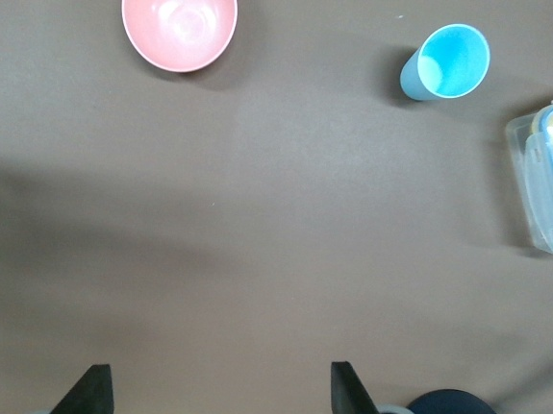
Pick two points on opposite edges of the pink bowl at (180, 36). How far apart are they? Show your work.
Real size ≈ 12.4 cm
Opposite edges: (128, 36), (232, 36)
Size in the image = 232 - 128 = 104 px
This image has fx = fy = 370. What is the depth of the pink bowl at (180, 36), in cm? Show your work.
Distance from the camera = focal length · real size / size in the image = 370 · 12.4 / 104 = 44.1 cm
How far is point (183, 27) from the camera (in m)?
0.470
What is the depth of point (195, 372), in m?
0.572
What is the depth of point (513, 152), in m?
0.494
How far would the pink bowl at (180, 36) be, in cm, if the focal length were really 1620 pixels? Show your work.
Distance from the camera = focal length · real size / size in the image = 1620 · 12.4 / 104 = 193.2 cm
